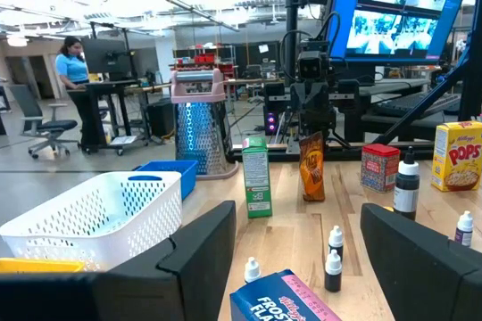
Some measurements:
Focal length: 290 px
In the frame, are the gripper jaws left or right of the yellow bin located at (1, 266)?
Right
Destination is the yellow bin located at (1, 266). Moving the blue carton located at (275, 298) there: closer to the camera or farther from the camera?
Farther
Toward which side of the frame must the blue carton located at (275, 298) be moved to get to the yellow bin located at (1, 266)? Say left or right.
Left
